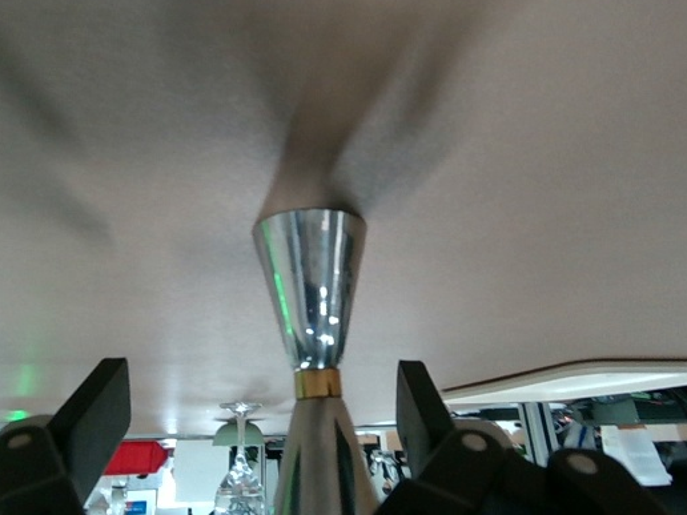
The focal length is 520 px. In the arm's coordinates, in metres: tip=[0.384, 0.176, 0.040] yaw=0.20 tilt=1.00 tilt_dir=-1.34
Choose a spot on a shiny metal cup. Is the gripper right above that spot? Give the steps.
Shiny metal cup: pixel (309, 248)
Going straight down, the gripper lands at: (258, 242)
Error right in the picture ≈ 0.018 m
Error up in the picture ≈ 0.022 m
Picture right, in the arm's axes = (cos(yaw), sin(yaw)) = (cos(0.20), sin(0.20)) = (0.980, 0.199)
Picture up, in the arm's axes = (-sin(yaw), cos(yaw)) = (-0.199, 0.980)
Move = error right · picture right + error up · picture up = 0.018 · (0.980, 0.199) + 0.022 · (-0.199, 0.980) = (0.013, 0.025) m
New position = tip + move = (0.384, 0.176) + (0.013, 0.025) = (0.397, 0.201) m
Distance to move = √(0.013² + 0.025²) = 0.028 m
Lined up (within 0.02 m)? 0.028 ≥ 0.02, so no
